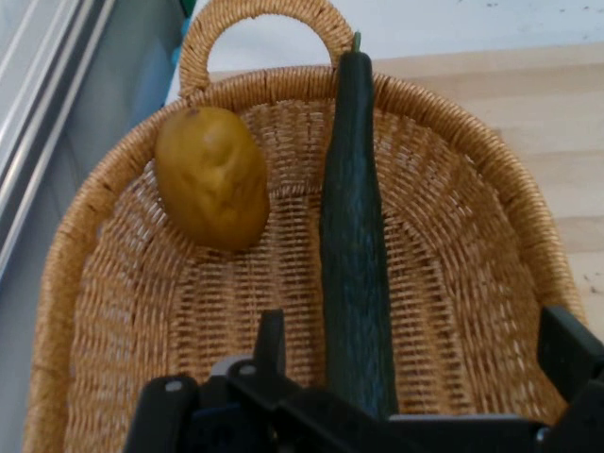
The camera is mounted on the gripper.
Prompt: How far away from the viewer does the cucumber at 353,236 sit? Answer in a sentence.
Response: The cucumber at 353,236 sits 29.5 cm from the camera.

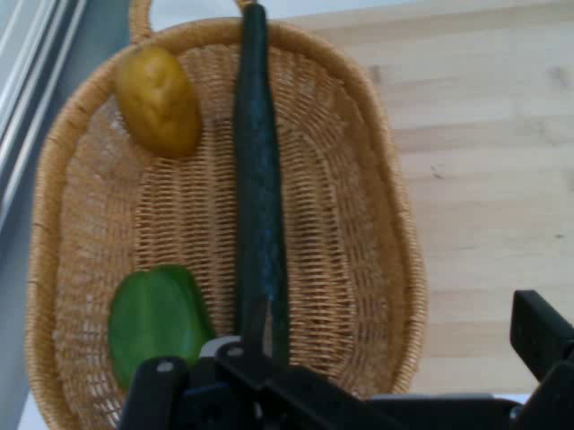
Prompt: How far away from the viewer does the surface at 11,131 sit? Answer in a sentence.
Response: The surface at 11,131 sits 57.3 cm from the camera.

